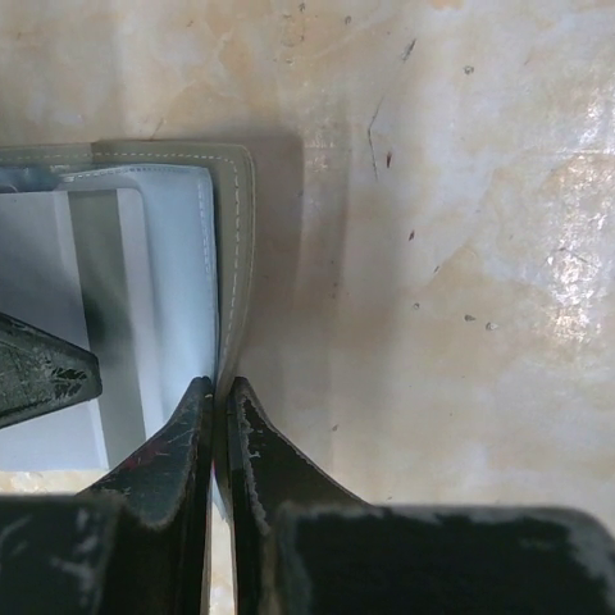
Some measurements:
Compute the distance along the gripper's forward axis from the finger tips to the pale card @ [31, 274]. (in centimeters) 2.8 cm
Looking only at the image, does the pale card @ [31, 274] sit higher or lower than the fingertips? Higher
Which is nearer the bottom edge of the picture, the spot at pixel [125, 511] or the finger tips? The spot at pixel [125, 511]
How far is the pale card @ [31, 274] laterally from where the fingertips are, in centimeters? Left 5.5 cm
